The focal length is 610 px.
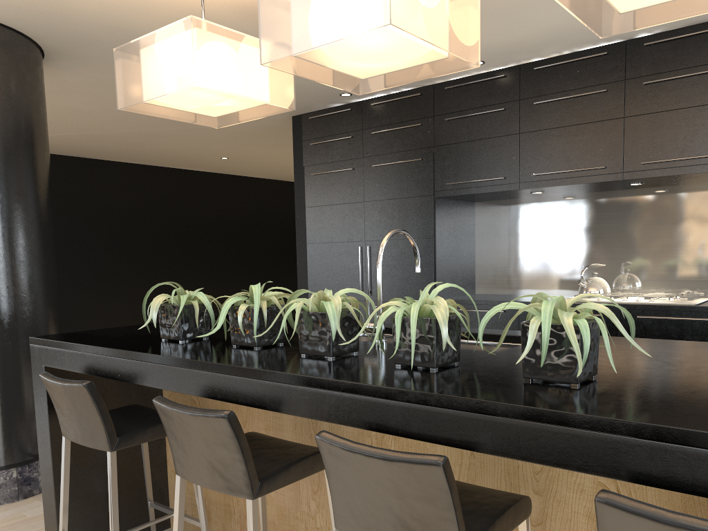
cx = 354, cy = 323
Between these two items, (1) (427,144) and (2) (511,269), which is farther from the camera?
(2) (511,269)

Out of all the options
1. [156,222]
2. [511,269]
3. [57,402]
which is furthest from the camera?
[156,222]

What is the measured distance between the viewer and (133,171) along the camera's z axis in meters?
8.31

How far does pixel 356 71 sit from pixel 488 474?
1.52 m

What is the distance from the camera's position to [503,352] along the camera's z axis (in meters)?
1.96

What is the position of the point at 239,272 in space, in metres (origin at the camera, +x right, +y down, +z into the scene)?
(-1.85, -0.84, 9.85)

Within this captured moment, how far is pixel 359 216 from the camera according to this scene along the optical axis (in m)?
5.39

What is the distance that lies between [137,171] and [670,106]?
22.2ft

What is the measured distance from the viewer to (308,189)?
18.8 ft

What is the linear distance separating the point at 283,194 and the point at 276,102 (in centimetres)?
806

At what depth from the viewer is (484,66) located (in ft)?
14.5

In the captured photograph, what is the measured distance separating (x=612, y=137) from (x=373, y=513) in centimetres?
347

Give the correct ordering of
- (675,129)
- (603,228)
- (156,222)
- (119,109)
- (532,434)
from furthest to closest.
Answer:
(156,222) → (603,228) → (675,129) → (119,109) → (532,434)

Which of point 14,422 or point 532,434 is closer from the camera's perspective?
point 532,434

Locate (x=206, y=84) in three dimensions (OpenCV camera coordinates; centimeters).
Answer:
(-56, -92, 234)

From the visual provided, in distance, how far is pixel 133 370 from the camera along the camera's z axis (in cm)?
221

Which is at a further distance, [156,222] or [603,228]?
[156,222]

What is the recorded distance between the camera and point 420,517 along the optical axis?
4.53 ft

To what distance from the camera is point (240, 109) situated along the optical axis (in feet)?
9.18

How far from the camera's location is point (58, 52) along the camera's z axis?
3903mm

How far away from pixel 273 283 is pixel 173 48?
8.14 metres

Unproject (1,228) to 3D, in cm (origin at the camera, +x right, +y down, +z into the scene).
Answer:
(-201, -54, 347)

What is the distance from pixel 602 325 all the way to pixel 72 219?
763 centimetres
